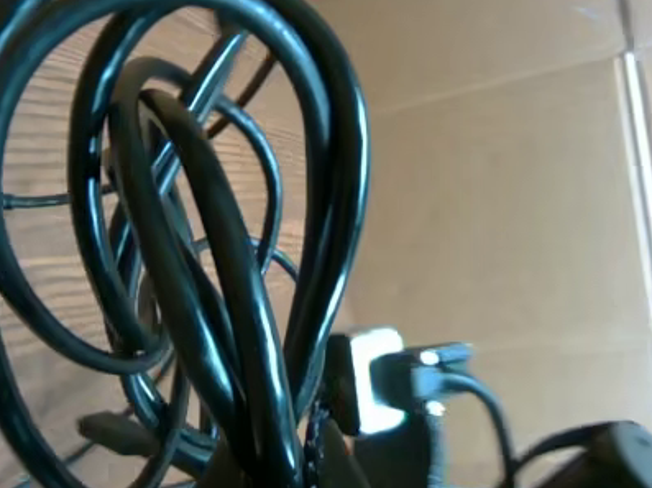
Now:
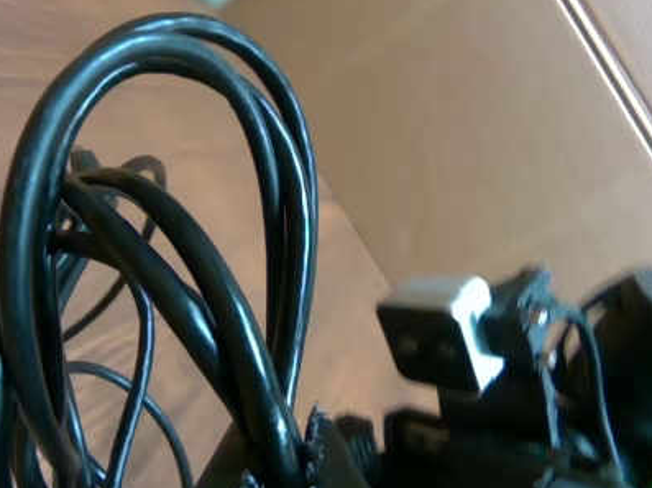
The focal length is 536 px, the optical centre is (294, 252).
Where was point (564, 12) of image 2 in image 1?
[628, 140]
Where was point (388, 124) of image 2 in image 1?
[417, 175]
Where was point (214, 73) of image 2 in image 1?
moved
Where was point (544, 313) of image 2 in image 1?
moved
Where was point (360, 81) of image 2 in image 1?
[408, 122]
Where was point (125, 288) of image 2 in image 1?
hidden
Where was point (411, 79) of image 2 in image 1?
[457, 142]
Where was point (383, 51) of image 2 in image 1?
[442, 104]
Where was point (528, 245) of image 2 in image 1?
[501, 348]
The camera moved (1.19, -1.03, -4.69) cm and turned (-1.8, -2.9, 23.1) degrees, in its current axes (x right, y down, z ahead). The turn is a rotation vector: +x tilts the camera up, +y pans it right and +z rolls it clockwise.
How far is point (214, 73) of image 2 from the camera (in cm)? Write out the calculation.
Same point in image 1: it moved, so can't triangulate
Depth by eye ≈ 9.9 cm
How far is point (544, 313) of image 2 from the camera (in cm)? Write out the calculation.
Same point in image 1: it moved, so can't triangulate
Depth by eye ≈ 20.5 cm
